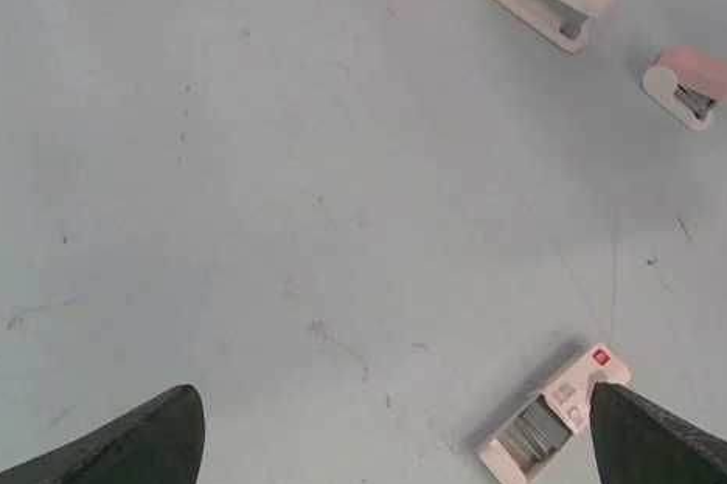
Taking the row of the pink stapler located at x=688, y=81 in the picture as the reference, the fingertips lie below it.
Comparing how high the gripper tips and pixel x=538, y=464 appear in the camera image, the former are higher.
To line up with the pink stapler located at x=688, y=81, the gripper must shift right.
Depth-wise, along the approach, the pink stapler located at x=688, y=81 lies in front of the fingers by 366mm.
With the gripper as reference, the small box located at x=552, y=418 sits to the right.
